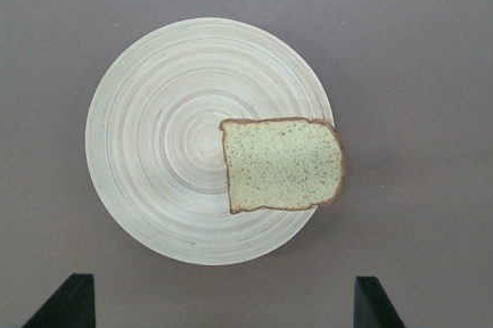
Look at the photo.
The horizontal direction the bread must move in the image to reach the plate seen at (x=200, y=72) is left.
The way the bread must go, vertically in the frame, to land at the plate seen at (x=200, y=72) is up.
